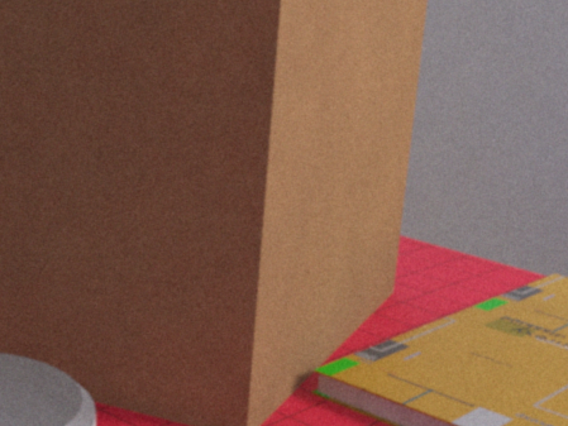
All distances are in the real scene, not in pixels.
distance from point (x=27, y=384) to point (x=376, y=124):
21.4 cm
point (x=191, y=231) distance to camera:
39.3 cm
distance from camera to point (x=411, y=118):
55.9 cm
